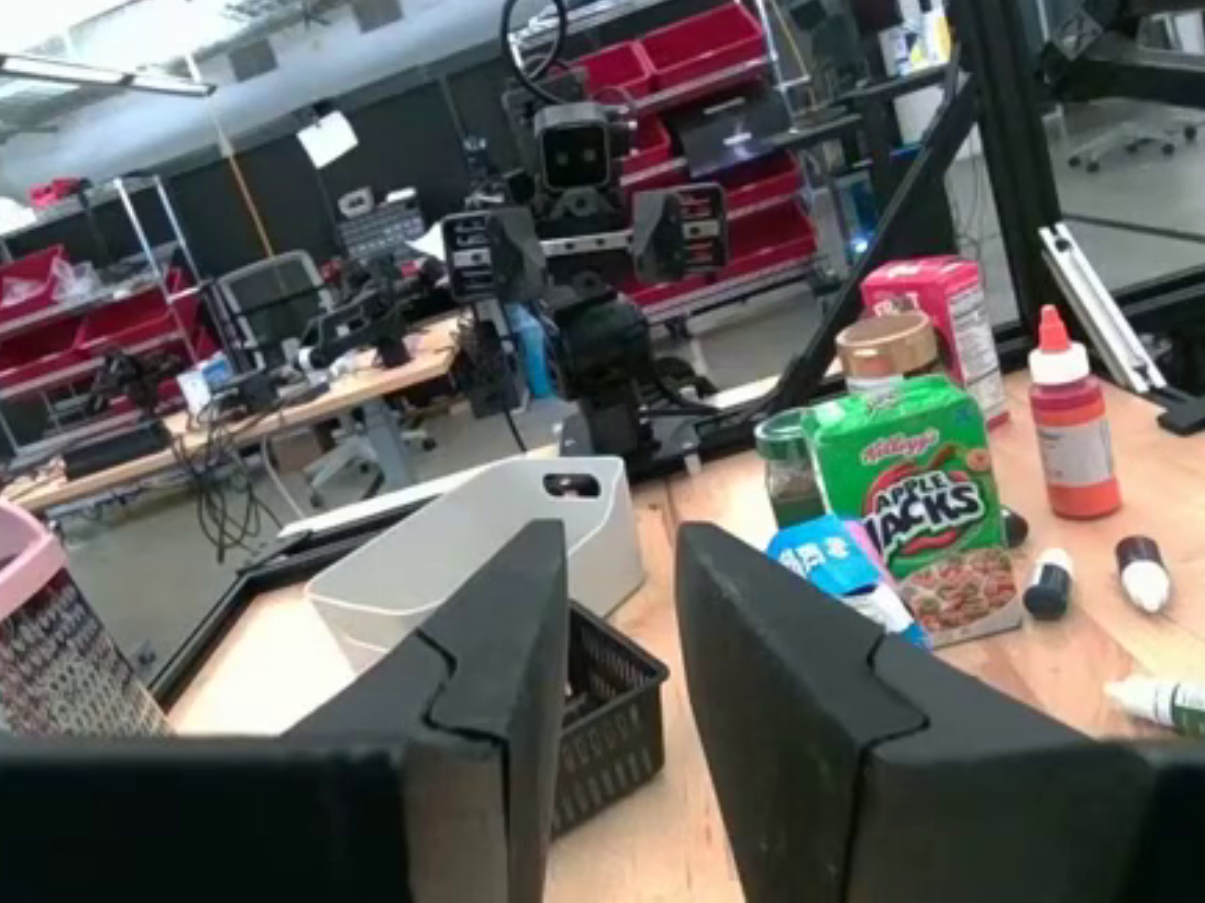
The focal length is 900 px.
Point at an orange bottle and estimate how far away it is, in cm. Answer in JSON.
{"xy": [1067, 389], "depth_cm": 47.8}
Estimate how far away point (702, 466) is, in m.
0.763
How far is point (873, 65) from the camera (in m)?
3.828
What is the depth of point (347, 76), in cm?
460.2
